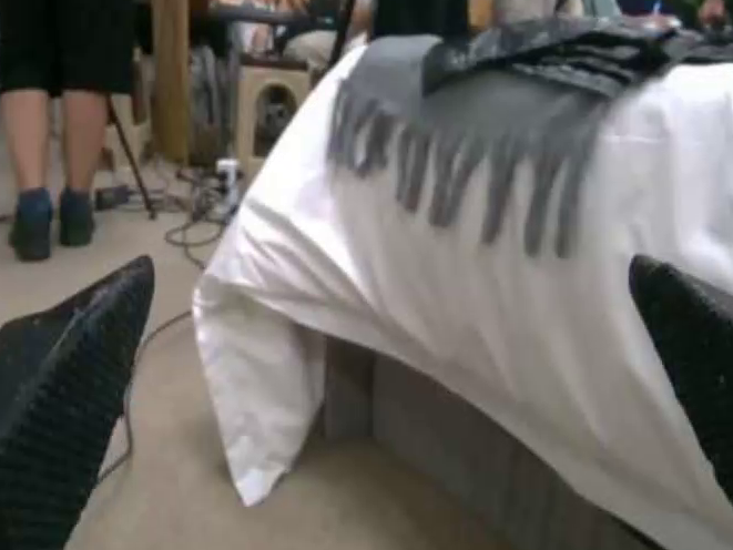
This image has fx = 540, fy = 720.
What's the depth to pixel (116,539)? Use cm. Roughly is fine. 79
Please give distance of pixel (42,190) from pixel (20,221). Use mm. 91
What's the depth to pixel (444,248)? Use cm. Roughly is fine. 68
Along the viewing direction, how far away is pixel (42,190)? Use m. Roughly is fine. 1.56
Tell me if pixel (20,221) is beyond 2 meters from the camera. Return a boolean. False
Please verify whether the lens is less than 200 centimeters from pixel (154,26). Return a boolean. False
